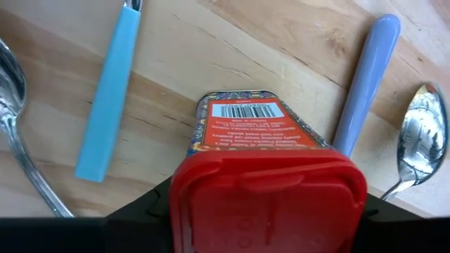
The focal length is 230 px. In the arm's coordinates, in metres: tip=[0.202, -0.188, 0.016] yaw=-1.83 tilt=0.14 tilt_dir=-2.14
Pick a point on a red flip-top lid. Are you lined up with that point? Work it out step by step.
Red flip-top lid: at (261, 201)
Where the gripper would land: (237, 141)
Offset right in the image ≈ -0.008 m (measured parallel to the ground, though from here the point appears right of the landing spot)
Offset up in the image ≈ 0.024 m (measured parallel to the ground, though from here the point appears below the landing spot)
Image right, in the arm's axes = (cos(yaw), sin(yaw)) = (cos(-1.83), sin(-1.83)) = (-0.256, -0.967)
Image up, in the arm's axes = (-sin(yaw), cos(yaw)) = (0.967, -0.256)
Move = offset right × image right + offset up × image up = -0.008 × (-0.256, -0.967) + 0.024 × (0.967, -0.256) = (0.025, 0.002) m
New position = tip + move = (0.202, -0.188) + (0.025, 0.002) = (0.227, -0.186) m
Distance to move = √(0.025² + 0.002²) = 0.025 m
Lined up (within 0.02 m)? 0.025 ≥ 0.02, so no
